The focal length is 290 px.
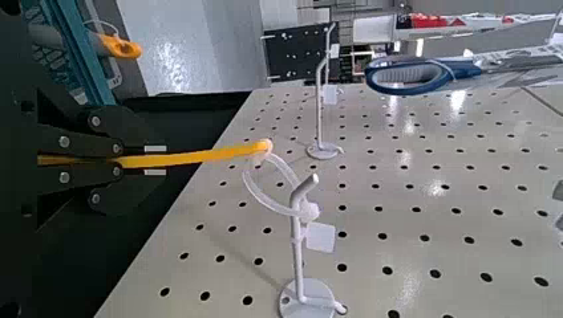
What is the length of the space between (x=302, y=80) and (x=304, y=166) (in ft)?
14.755

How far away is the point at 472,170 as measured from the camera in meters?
0.259

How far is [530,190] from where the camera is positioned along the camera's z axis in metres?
0.231

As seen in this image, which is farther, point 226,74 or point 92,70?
point 226,74

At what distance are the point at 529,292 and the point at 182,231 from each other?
9.30 inches

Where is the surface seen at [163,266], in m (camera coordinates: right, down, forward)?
(-0.086, 0.077, 0.208)

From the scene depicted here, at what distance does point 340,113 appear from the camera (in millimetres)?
390

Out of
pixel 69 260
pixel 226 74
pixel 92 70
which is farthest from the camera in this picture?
pixel 226 74

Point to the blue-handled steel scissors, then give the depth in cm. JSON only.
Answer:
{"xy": [445, 70], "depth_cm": 22.5}

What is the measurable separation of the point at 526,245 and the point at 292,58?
464.9cm

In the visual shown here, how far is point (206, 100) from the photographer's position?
0.531 metres

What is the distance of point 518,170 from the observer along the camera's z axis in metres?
0.252

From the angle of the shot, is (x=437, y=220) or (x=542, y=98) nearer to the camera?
(x=437, y=220)

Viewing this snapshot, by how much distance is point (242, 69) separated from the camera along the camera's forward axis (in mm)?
3903

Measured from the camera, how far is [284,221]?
23.2 cm

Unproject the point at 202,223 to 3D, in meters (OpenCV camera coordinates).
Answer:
(-0.068, 0.053, 0.242)

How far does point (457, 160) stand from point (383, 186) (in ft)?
0.272

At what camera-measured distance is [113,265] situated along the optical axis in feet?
0.774
